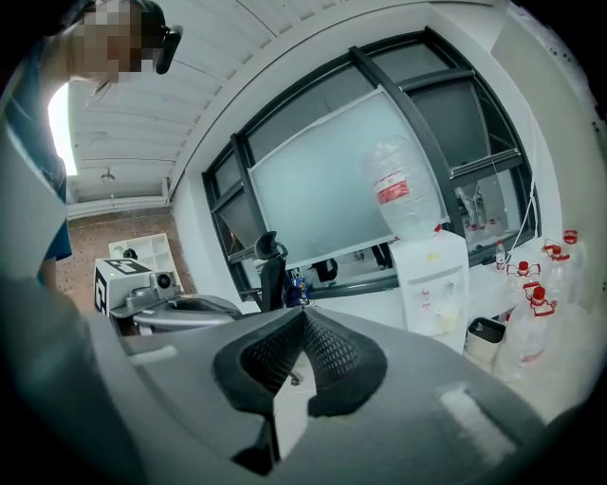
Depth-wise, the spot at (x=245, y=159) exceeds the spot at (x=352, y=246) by 32 centimetres.
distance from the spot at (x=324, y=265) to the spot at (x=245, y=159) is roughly 165 centimetres
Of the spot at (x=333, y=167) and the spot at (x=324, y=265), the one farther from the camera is the spot at (x=324, y=265).
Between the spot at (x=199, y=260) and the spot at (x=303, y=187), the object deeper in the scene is the spot at (x=199, y=260).
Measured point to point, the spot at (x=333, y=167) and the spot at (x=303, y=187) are 32 centimetres apart.
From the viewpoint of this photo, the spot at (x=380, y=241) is 108 centimetres away.
